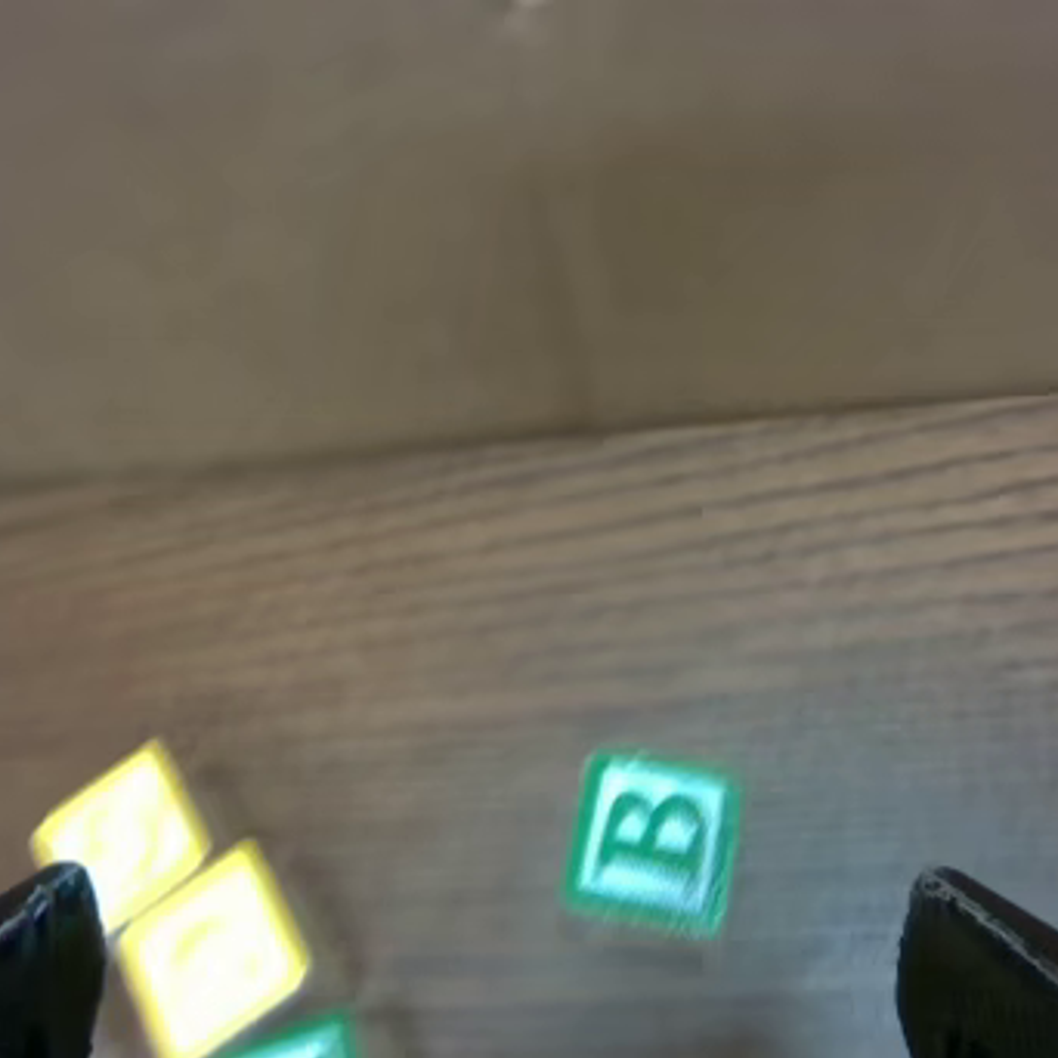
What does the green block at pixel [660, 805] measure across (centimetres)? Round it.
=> About 3 centimetres.
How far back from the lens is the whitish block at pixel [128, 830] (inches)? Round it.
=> About 8 inches.
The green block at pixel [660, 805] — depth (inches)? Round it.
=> About 7 inches.
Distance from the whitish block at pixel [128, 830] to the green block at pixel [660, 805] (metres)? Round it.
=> About 0.11 metres.
